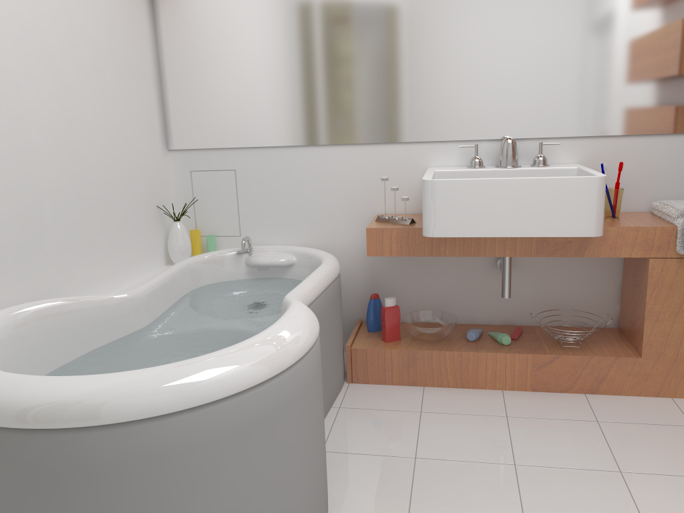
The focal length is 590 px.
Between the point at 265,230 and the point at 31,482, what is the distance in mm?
1859

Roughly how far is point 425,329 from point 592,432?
764 mm

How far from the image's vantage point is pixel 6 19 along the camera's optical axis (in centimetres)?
188

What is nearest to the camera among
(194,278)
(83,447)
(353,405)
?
(83,447)

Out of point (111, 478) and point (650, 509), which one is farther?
point (650, 509)

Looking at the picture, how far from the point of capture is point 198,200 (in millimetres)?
2977

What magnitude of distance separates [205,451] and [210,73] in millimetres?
2035

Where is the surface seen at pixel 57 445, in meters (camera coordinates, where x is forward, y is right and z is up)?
(1.18, -0.57, -0.38)

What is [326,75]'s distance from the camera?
2.71 meters

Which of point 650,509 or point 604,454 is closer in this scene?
point 650,509

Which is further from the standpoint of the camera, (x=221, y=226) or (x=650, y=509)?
(x=221, y=226)

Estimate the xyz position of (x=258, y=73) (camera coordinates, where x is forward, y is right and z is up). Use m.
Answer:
(2.77, -0.39, 0.85)

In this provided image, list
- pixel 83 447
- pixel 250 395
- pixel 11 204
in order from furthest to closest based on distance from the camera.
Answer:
pixel 11 204
pixel 250 395
pixel 83 447

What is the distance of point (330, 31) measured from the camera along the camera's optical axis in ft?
8.74

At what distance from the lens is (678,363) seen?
237cm

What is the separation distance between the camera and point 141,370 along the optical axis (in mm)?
1259

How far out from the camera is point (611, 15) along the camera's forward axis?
2.44 m

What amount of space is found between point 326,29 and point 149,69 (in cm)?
85

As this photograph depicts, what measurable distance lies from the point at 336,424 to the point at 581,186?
4.17 ft

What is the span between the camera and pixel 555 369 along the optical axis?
2470 millimetres

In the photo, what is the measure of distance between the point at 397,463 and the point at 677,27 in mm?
2054

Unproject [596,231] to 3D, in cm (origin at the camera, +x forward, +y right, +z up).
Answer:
(214, 92, 9)

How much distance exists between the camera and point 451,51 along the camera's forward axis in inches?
102
